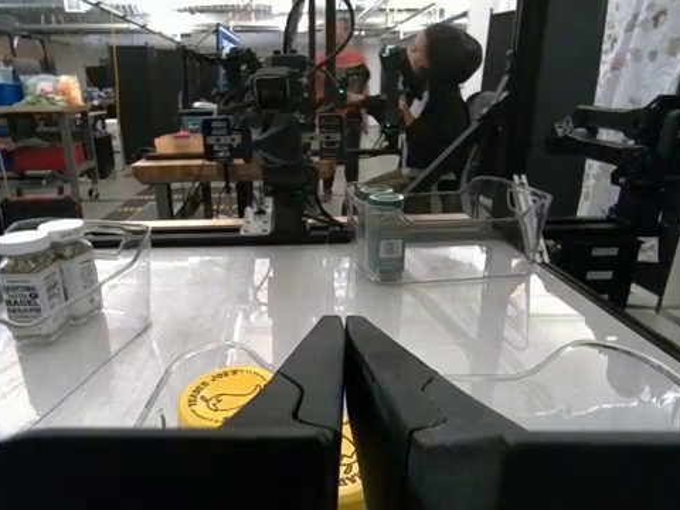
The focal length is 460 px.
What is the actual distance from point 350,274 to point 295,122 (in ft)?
0.728

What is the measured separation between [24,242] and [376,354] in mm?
468

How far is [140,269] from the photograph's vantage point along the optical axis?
49.0cm

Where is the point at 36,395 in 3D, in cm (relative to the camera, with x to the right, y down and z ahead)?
(-26.3, 12.2, 37.4)

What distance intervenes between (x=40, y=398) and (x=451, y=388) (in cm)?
41.9

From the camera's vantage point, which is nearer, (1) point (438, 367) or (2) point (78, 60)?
(1) point (438, 367)

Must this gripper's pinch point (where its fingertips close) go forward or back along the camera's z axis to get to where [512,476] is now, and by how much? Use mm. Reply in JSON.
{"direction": "back", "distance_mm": 71}

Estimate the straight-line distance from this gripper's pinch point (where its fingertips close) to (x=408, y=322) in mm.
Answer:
423

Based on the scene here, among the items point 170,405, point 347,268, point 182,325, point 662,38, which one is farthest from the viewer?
point 662,38

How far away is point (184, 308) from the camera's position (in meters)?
0.543

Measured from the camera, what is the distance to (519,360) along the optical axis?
1.491 ft

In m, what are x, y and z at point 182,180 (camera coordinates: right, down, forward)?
(-0.627, -0.295, 1.777)

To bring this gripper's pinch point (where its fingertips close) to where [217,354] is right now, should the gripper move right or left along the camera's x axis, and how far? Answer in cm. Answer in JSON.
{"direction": "left", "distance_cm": 12.3}

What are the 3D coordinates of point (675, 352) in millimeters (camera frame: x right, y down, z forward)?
(325, 95, 468)

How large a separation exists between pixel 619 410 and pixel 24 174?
461.5 cm

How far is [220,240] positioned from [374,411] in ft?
2.356

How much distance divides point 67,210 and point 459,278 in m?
3.350

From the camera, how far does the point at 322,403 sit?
64 millimetres

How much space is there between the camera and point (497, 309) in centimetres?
56.0

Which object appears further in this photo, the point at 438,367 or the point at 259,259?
the point at 259,259

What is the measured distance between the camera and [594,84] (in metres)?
2.811

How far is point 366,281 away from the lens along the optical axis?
2.077 ft

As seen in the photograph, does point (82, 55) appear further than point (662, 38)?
Yes

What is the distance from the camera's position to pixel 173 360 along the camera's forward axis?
434mm

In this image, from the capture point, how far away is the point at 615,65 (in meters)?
2.772

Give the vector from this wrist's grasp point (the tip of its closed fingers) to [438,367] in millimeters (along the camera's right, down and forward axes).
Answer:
(90, 86, 327)

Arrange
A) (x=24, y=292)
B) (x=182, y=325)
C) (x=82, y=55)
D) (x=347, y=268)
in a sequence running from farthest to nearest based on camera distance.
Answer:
(x=82, y=55), (x=347, y=268), (x=182, y=325), (x=24, y=292)
